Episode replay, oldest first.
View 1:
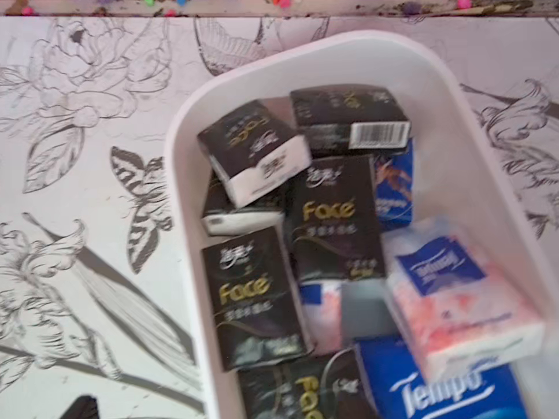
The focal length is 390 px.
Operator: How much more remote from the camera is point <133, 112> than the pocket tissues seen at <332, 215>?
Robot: about 85 mm
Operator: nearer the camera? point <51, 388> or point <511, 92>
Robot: point <51, 388>
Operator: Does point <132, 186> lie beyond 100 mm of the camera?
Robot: yes
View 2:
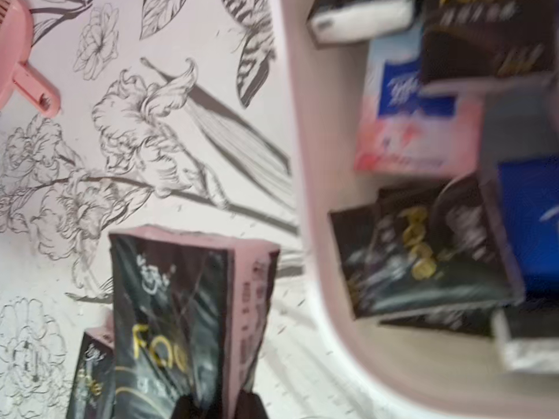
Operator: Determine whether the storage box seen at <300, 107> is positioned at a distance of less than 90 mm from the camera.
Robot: no
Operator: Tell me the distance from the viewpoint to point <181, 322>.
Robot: about 94 mm
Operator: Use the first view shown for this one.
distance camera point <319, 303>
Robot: about 227 mm
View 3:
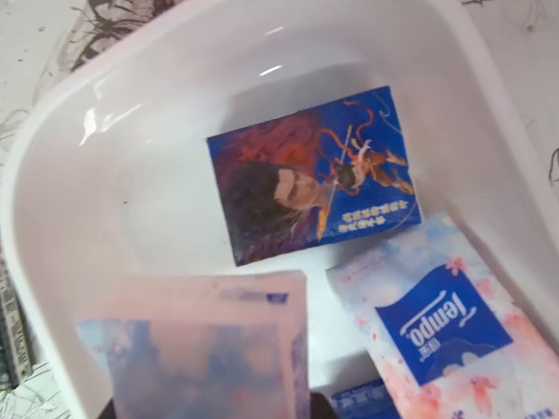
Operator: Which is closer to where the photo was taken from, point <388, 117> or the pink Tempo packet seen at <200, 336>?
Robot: the pink Tempo packet seen at <200, 336>
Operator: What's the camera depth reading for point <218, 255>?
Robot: about 187 mm
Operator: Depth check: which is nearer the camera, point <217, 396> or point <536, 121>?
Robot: point <217, 396>
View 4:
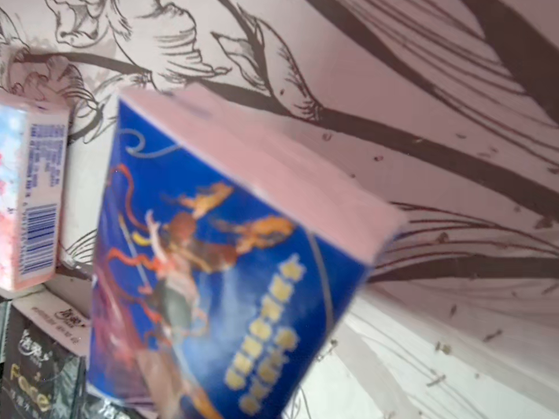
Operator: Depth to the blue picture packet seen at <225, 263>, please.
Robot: about 64 mm
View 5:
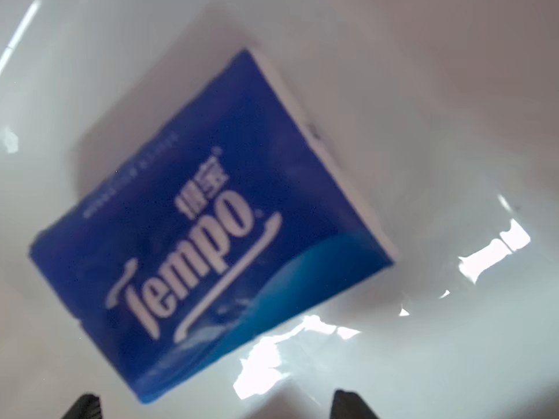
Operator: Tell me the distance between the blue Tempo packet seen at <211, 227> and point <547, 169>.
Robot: about 82 mm
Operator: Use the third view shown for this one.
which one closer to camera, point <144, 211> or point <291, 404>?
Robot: point <291, 404>
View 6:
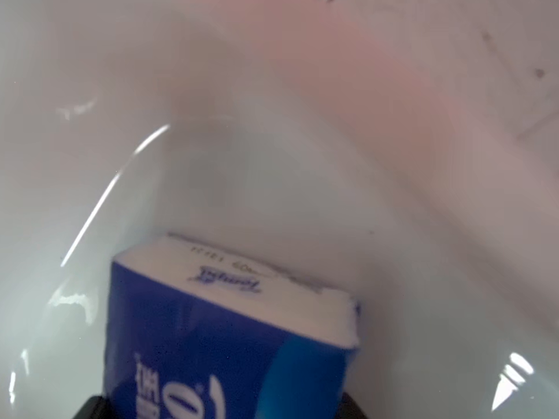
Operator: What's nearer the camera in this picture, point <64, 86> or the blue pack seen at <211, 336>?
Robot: the blue pack seen at <211, 336>
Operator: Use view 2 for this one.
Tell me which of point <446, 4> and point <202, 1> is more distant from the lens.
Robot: point <202, 1>
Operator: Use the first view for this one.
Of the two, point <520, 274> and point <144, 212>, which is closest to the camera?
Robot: point <520, 274>
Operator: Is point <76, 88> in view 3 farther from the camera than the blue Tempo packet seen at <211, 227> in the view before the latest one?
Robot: yes
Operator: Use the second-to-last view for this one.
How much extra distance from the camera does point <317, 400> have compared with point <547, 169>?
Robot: about 23 mm
